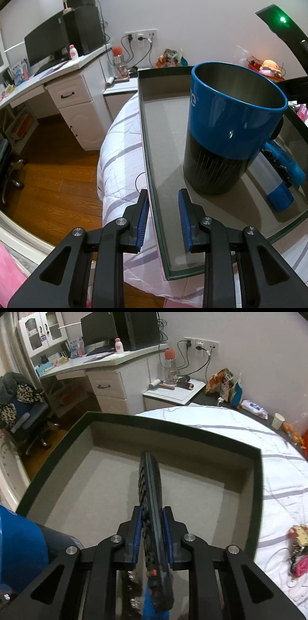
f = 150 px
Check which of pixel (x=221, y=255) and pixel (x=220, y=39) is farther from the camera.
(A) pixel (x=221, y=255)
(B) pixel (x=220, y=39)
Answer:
B
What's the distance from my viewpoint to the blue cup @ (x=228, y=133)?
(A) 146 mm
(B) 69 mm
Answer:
B
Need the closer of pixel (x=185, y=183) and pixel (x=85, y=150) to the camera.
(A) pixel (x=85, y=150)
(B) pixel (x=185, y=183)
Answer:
B
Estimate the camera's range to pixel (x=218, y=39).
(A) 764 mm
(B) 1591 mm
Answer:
A
